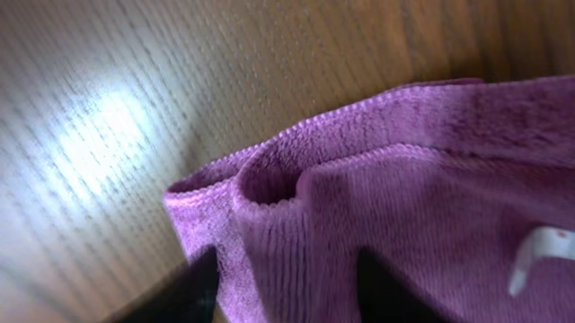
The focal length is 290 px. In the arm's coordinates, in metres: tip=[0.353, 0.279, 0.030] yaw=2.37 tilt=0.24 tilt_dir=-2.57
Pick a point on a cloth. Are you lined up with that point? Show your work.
Cloth: at (418, 176)
Spot straight below the gripper: (284, 267)
Gap right in the image ≈ 0.062 m
Gap up in the image ≈ 0.021 m
Image right, in the arm's axes = (cos(yaw), sin(yaw)) = (cos(2.37), sin(2.37)) = (-0.717, 0.697)
Image up, in the arm's axes = (-sin(yaw), cos(yaw)) = (-0.697, -0.717)
Move = gap right × image right + gap up × image up = 0.062 × (-0.717, 0.697) + 0.021 × (-0.697, -0.717) = (-0.059, 0.028) m
Target = tip + move = (0.353, 0.279) + (-0.059, 0.028) = (0.294, 0.307) m
Length of the move = √((-0.059)² + 0.028²) = 0.065 m
Lined up (within 0.02 m)? 0.065 ≥ 0.02, so no
